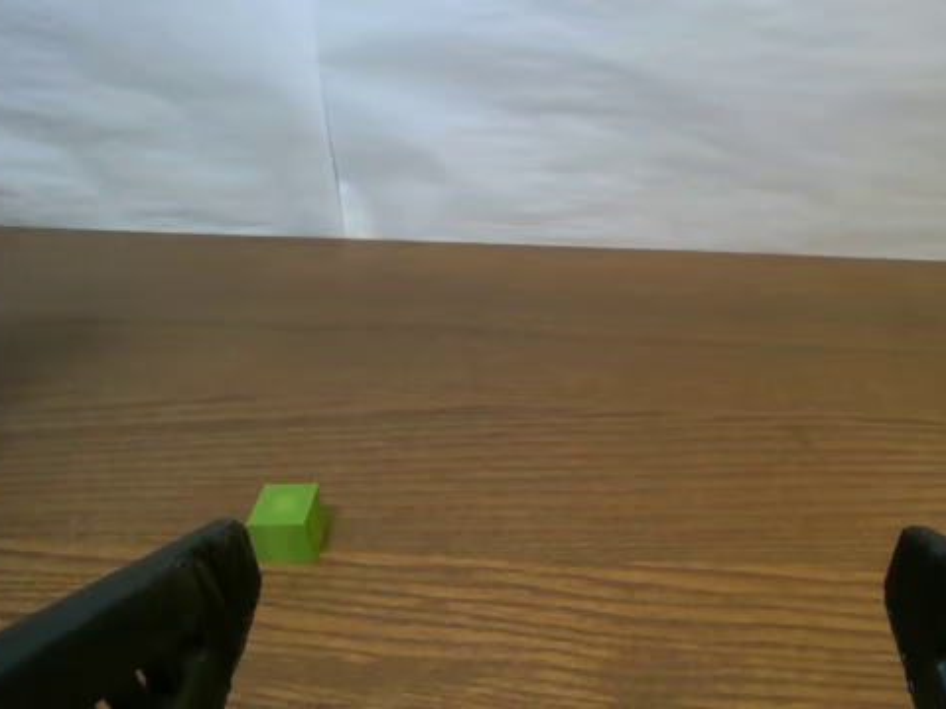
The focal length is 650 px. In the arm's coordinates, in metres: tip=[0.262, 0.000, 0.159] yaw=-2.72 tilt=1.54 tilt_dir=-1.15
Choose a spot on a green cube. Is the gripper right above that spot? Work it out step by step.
Green cube: pixel (288, 522)
Going straight down, the gripper lands: below the image
Error right in the image ≈ -0.127 m
Error up in the image ≈ 0.146 m
Image right, in the arm's axes = (cos(yaw), sin(yaw)) = (cos(-2.72), sin(-2.72)) = (-0.912, -0.409)
Image up, in the arm's axes = (-sin(yaw), cos(yaw)) = (0.409, -0.912)
Move = error right · image right + error up · image up = -0.127 · (-0.912, -0.409) + 0.146 · (0.409, -0.912) = (0.176, -0.081) m
New position = tip + move = (0.262, 0.000) + (0.176, -0.081) = (0.438, -0.081) m
Length of the move = √(0.176² + (-0.081)²) = 0.194 m
Lined up (within 0.02 m)? 0.194 ≥ 0.02, so no
